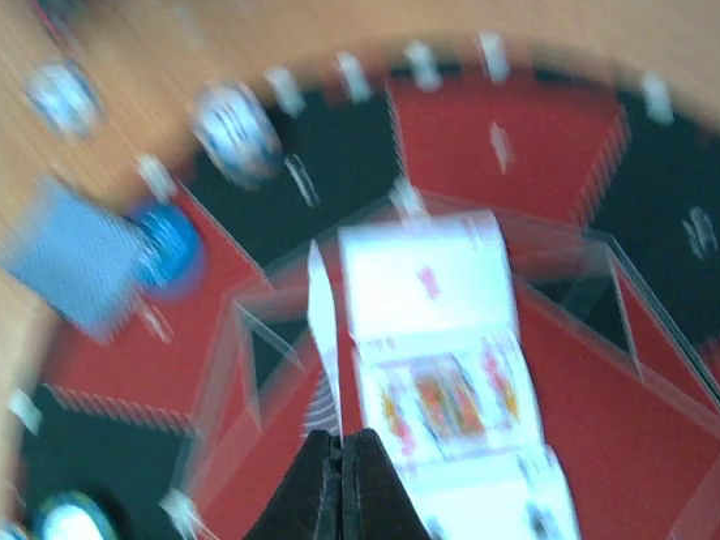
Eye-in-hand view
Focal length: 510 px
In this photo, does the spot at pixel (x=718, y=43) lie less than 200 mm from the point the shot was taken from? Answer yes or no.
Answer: no
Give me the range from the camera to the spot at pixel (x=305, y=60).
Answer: 308 mm
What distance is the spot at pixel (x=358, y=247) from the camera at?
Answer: 283 mm
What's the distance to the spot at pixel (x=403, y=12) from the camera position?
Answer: 312 mm
